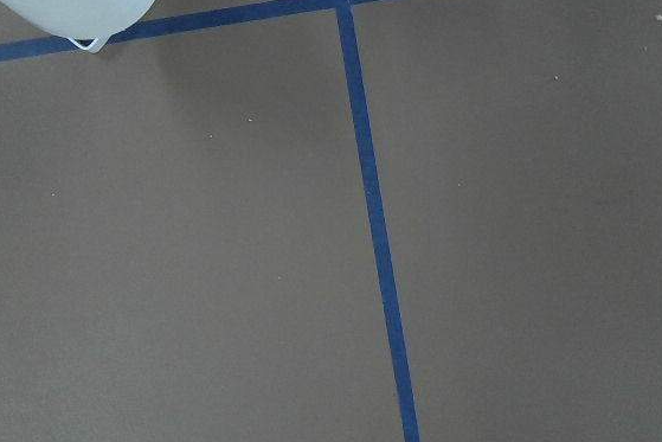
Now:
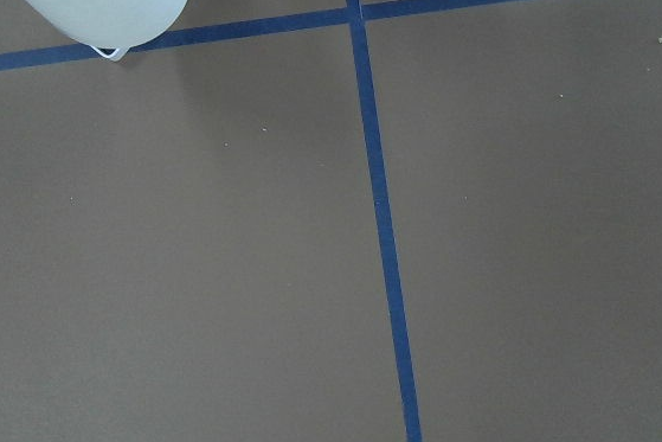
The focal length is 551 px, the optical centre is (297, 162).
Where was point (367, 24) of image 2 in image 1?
[354, 8]
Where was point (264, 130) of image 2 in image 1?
[250, 121]
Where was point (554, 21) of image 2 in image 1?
[548, 1]
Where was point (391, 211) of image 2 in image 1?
[382, 201]
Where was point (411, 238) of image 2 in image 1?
[404, 228]
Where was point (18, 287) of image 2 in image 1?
[2, 287]
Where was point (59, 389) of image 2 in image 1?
[48, 389]
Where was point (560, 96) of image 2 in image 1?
[555, 78]
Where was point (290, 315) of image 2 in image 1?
[282, 310]
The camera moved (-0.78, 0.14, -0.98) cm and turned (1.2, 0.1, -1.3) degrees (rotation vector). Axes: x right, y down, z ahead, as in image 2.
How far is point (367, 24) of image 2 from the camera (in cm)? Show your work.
Same point in image 1: (354, 8)
Lens distortion: small
Without the rotation = (354, 8) rotated by (-1.2, -0.1, 1.3) degrees = (356, 22)
Shift in x = 356 - 367 = -11 px
Pixels from centre = 356 - 297 = 59 px
Depth = (focal length * move right - pixels from centre * move ahead) / shift = (551 * (-0.78) - 59 * (-0.98)) / (-11) = (-429.78 - (-57.82)) / (-11) = -371.96 / (-11) = 33.8 cm
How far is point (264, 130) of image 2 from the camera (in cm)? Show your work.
Same point in image 1: (250, 121)
Lens distortion: small
Without the rotation = (250, 121) rotated by (-1.2, -0.1, 1.3) degrees = (250, 132)
Shift in x = 250 - 264 = -14 px
Pixels from centre = 250 - 297 = -47 px
Depth = (focal length * move right - pixels from centre * move ahead) / shift = (551 * (-0.78) - (-47) * (-0.98)) / (-14) = (-429.78 - 46.06) / (-14) = -475.84 / (-14) = 34.0 cm
